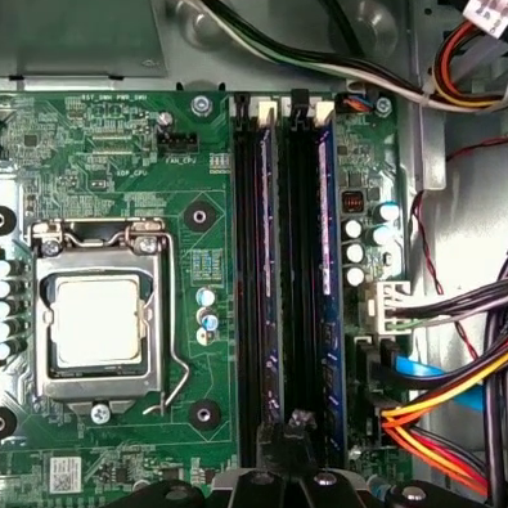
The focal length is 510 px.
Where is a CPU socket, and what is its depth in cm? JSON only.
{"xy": [106, 308], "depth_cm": 18.6}
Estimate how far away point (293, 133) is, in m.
0.19
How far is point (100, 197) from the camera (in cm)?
19.3
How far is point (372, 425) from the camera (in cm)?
18.3
